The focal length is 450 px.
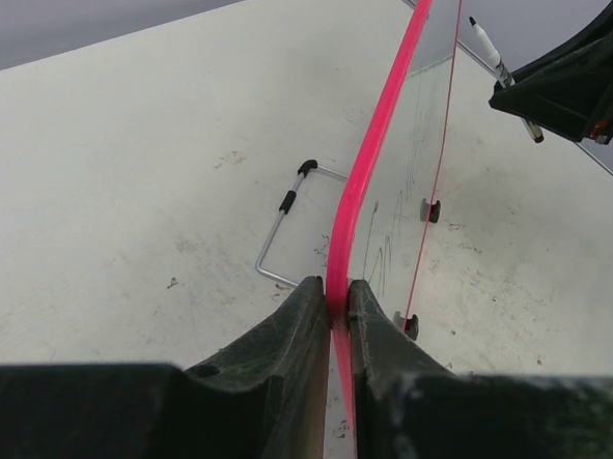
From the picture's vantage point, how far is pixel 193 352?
37.7 cm

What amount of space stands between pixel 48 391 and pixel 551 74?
0.381 metres

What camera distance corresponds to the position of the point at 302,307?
4.37 inches

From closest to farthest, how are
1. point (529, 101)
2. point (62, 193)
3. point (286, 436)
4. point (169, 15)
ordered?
1. point (286, 436)
2. point (529, 101)
3. point (62, 193)
4. point (169, 15)

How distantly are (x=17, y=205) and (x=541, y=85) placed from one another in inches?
17.45

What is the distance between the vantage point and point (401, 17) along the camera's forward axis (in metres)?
0.767

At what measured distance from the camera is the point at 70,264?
15.31 inches

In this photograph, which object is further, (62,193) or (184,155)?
(184,155)

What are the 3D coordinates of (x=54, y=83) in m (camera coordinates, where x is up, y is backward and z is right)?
(0.148, -0.482, -0.254)

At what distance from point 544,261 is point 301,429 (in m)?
0.568

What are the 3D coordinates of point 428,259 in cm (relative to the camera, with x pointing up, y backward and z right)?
(-3.4, -49.9, 14.0)

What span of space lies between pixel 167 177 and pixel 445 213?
323mm

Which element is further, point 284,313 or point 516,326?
point 516,326

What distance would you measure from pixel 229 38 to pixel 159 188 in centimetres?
25.8

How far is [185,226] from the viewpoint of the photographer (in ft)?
1.434

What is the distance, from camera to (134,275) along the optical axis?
398mm

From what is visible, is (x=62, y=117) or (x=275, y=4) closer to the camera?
(x=62, y=117)

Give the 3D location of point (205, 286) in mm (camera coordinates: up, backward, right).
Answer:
(-51, -410, -88)

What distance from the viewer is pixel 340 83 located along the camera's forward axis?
61.9 cm

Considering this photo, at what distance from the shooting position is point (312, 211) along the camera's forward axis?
488mm

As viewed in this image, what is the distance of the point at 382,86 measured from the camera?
0.644 meters

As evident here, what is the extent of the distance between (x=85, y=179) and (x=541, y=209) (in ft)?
1.848

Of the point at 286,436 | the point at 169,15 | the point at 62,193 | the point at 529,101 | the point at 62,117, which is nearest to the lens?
the point at 286,436
